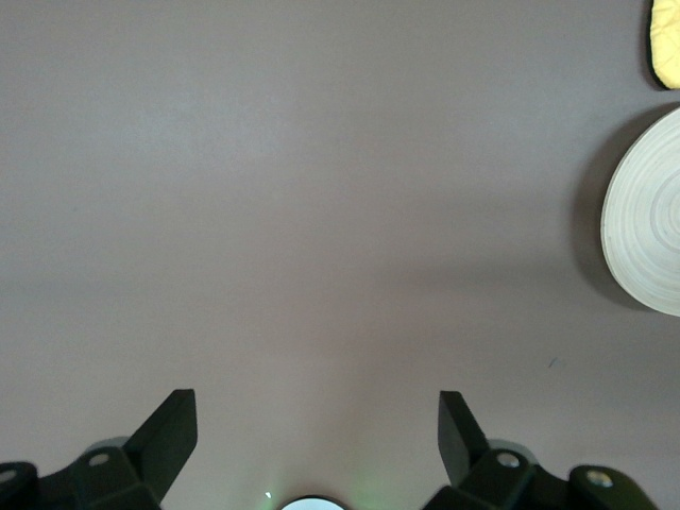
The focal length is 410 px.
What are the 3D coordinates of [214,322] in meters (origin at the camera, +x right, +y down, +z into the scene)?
(-0.198, 0.096, 0.631)

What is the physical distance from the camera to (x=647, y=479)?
697 mm

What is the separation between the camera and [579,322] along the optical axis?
2.072ft

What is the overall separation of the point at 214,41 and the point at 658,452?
93.7cm

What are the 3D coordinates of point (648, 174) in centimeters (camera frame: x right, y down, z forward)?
(42.1, -11.7, 56.2)

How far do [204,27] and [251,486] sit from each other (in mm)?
713

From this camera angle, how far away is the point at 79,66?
21.53 inches

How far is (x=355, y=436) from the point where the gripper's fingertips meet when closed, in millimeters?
563

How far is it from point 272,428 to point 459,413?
0.610 metres

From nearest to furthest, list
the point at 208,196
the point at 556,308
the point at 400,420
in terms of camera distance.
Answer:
1. the point at 208,196
2. the point at 556,308
3. the point at 400,420

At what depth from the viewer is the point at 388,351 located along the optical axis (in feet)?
2.106

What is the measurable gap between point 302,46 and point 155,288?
40.5 cm

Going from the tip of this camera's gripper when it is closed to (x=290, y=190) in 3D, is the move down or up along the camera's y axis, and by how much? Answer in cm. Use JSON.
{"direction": "up", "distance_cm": 16.0}

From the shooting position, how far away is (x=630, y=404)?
26.16 inches

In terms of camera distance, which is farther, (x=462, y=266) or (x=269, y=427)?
(x=269, y=427)

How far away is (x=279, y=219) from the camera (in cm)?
59.4

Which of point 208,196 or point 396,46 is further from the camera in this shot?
point 208,196

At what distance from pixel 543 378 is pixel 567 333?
84 mm

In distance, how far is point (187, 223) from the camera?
59.5 cm

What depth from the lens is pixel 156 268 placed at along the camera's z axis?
611mm

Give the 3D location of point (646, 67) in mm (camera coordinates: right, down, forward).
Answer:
(406, -257, 547)

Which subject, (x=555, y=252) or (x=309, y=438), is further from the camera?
(x=309, y=438)

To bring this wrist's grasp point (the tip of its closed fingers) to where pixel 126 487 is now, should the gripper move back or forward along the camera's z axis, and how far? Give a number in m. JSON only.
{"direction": "back", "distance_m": 0.075}

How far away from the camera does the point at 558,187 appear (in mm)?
584

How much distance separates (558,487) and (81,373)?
73.6 centimetres

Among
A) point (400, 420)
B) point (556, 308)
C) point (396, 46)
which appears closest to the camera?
point (396, 46)

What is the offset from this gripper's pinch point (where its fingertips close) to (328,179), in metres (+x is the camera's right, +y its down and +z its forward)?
(-0.010, -0.176, 0.416)
